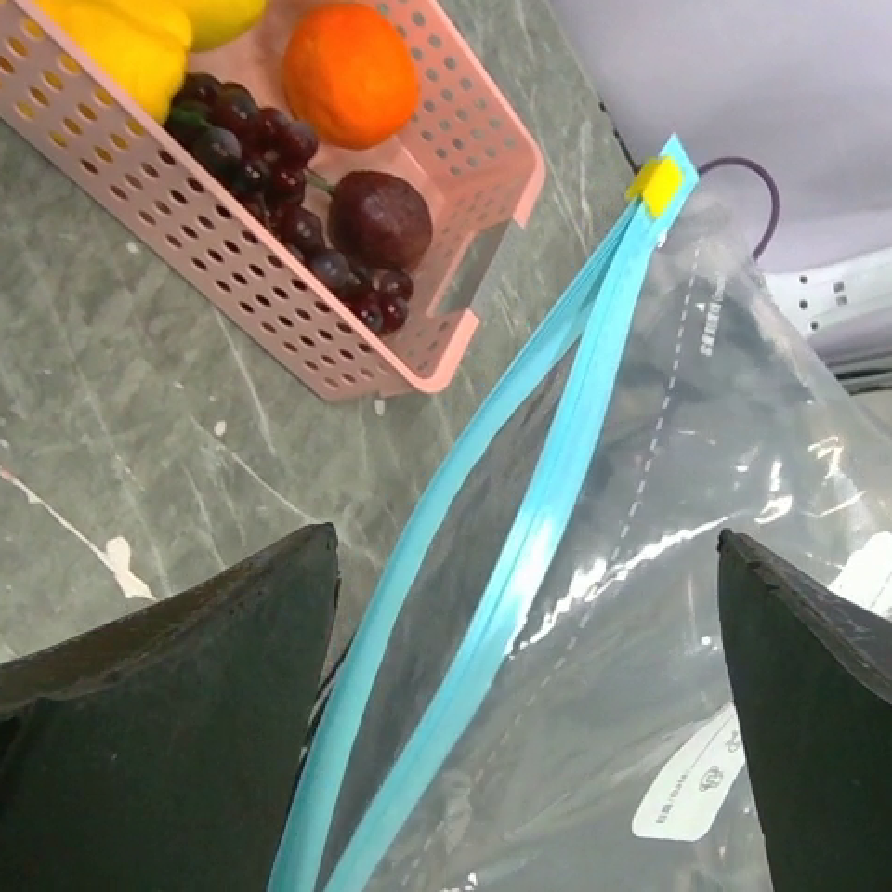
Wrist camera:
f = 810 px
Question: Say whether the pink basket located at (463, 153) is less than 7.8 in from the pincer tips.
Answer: Nope.

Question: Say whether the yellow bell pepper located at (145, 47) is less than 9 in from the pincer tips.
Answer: Nope.

